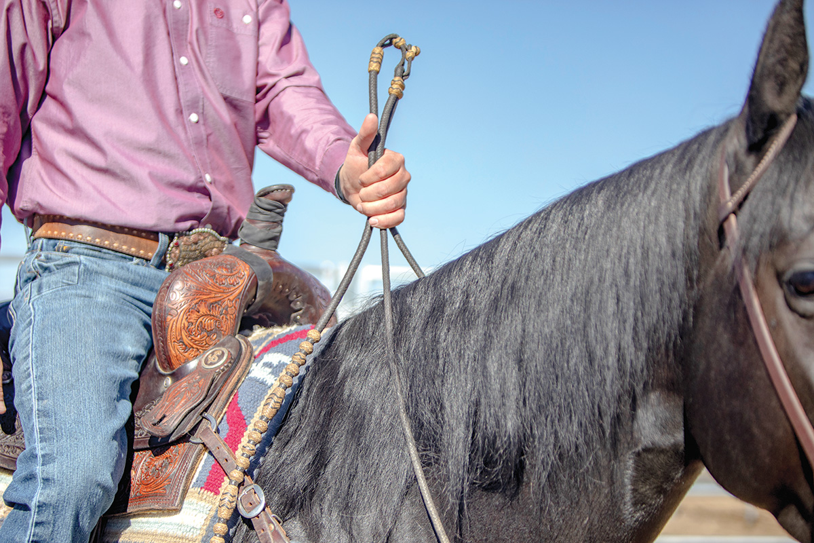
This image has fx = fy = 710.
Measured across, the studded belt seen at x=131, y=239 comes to 3.2 centimeters.
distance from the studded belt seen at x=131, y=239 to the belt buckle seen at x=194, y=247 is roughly 7.8 centimeters
